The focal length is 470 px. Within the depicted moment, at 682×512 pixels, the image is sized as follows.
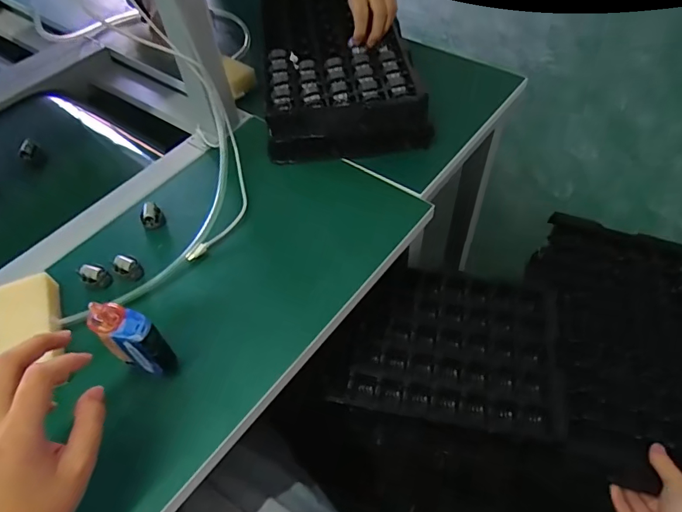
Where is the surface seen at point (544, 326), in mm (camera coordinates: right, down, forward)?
(254, 88, 574)

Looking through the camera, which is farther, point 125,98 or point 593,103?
point 593,103

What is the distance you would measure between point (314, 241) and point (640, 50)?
2.148m

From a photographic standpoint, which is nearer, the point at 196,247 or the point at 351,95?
the point at 196,247

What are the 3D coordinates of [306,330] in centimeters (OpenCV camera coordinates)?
(-3.4, 7.5, 46.4)

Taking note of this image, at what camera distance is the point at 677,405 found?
21.34 inches

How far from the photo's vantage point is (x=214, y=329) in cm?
47.0

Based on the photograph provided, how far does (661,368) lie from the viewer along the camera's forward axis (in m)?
0.572

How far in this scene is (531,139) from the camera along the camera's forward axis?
161.6 cm

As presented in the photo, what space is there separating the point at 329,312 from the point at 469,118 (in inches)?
13.47

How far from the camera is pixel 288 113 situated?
583 millimetres

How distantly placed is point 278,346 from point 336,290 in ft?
0.277

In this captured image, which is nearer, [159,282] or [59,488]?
[59,488]

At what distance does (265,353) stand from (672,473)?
1.401ft

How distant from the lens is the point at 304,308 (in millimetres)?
485

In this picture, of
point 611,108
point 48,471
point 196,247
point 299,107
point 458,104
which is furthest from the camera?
point 611,108

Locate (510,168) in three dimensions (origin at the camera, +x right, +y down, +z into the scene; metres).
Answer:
(0.583, -0.298, 1.609)

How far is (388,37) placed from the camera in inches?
27.02

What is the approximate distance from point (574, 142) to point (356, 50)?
118.8cm

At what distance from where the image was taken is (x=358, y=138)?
1.971ft

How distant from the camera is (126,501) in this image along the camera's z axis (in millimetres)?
370

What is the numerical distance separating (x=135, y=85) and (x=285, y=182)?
1.505ft

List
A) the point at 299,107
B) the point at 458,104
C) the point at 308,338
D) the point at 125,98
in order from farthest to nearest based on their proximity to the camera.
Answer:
the point at 125,98 > the point at 458,104 > the point at 299,107 > the point at 308,338
